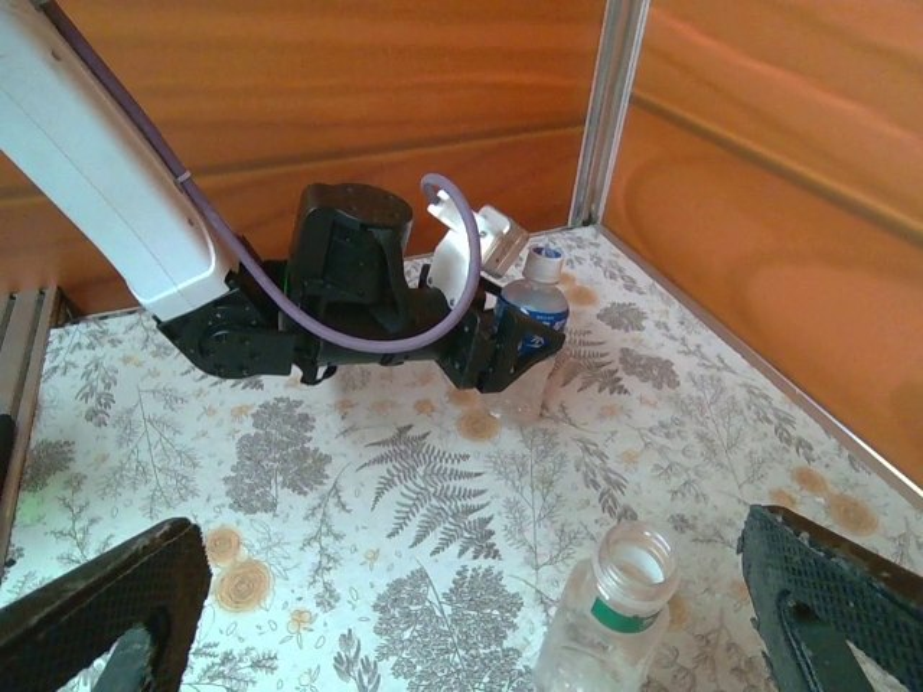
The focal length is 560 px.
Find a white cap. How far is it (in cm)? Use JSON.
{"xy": [542, 267], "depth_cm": 45.4}
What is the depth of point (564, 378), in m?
0.59
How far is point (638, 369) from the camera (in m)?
0.60
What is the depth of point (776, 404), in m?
0.57
